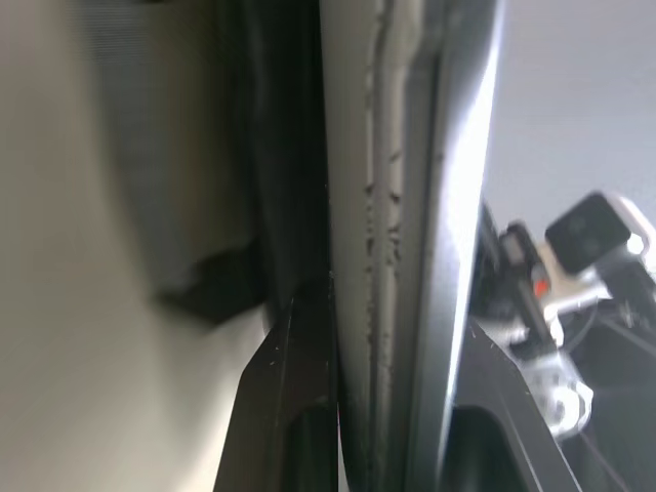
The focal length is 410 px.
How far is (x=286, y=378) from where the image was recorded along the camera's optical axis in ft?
0.201

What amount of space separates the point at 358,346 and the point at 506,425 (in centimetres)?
2.4

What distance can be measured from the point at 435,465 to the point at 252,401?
2.8 centimetres

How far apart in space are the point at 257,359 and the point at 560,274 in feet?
0.752

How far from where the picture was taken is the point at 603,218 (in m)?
0.236

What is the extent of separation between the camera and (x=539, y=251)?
0.809ft

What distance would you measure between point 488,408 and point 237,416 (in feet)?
0.120

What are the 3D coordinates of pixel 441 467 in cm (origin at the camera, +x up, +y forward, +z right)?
(-3.3, 5.9, 1.7)

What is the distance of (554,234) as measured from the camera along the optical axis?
251mm

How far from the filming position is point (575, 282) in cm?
23.5

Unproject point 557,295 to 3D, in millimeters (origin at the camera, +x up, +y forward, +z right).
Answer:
(-30, 234, 134)

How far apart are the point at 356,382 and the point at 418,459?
0.55 inches

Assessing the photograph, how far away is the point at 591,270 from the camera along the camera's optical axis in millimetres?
231

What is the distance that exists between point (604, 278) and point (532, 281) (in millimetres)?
47

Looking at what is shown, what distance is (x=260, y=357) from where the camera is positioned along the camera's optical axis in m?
0.065

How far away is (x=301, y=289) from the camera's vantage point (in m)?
0.077

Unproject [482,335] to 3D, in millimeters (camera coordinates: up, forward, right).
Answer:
(-16, 71, 27)

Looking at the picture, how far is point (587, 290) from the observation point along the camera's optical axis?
9.38 inches
